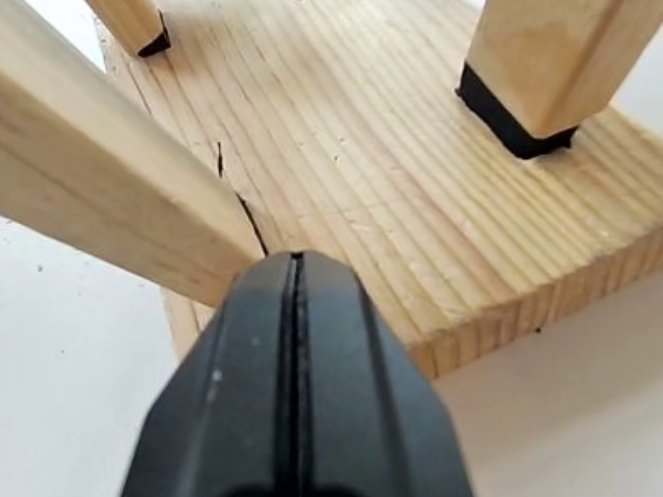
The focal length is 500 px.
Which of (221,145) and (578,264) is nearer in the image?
(578,264)

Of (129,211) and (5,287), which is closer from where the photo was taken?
(129,211)

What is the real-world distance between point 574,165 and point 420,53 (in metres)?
0.068

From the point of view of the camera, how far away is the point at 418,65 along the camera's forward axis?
6.57 inches

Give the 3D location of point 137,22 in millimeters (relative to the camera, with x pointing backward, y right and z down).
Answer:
(-192, -77, -89)

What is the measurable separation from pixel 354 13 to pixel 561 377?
148 millimetres

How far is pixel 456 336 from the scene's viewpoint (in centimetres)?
11.6

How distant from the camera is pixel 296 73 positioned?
0.582 ft

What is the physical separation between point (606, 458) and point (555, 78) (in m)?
0.085

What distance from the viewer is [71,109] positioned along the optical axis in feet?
0.251

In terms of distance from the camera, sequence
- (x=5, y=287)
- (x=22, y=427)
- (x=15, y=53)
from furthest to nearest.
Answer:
(x=5, y=287)
(x=22, y=427)
(x=15, y=53)

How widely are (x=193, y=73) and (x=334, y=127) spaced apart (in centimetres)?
7.0

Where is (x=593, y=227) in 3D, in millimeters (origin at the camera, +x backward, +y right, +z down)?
(-121, 62, -5)

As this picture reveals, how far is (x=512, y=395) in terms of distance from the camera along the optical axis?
12.5 centimetres

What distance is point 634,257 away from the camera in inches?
4.86

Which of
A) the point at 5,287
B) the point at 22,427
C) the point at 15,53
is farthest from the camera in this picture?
the point at 5,287

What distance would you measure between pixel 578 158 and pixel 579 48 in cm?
3.5

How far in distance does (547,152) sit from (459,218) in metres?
0.031

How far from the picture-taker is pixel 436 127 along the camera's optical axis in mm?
148

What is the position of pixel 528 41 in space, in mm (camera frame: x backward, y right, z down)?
(-116, 46, -48)

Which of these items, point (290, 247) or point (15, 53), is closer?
point (15, 53)

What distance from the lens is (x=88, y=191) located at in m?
0.082

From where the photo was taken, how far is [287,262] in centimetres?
9.6
